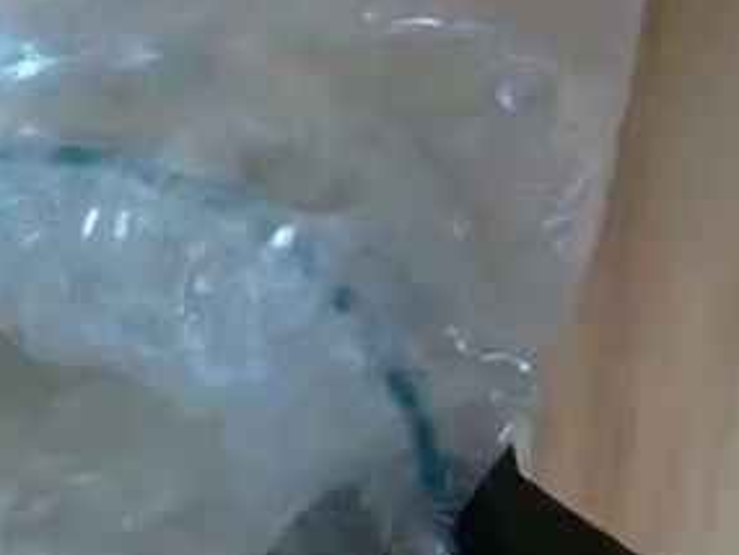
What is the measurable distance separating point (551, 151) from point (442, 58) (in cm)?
3.2

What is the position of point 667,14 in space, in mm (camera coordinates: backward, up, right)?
(-183, 55, 63)

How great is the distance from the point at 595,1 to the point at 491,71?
0.084ft

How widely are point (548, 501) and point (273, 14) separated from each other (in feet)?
0.44

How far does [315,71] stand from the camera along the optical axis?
18.7 centimetres

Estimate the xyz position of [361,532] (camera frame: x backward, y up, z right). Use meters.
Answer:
(-0.075, -0.023, -0.001)

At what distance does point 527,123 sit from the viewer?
0.619 feet

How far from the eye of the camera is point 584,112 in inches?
7.40

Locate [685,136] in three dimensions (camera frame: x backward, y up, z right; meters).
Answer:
(-0.189, 0.031, 0.069)

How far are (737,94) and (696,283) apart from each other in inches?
1.67

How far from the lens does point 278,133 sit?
0.615 feet

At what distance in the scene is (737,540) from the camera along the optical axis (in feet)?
0.69

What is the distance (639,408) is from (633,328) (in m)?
0.02

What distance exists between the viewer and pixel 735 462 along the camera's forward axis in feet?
0.68

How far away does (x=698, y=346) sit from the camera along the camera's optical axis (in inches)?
7.88

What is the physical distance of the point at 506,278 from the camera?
195 mm

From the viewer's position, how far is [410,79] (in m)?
0.19

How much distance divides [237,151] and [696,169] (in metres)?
0.10
